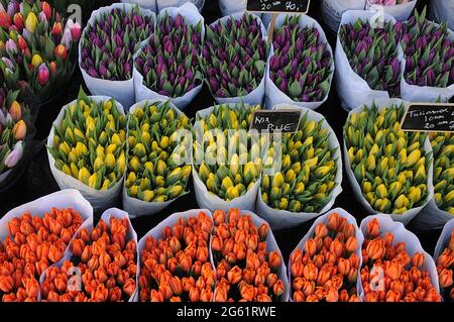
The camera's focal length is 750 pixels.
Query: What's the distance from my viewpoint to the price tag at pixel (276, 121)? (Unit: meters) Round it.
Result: 2.2
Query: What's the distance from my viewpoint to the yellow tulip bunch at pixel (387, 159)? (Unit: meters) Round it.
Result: 2.2
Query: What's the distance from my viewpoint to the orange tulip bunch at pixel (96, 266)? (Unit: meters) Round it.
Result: 2.0
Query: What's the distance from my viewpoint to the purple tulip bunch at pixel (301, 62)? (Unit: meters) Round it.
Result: 2.5
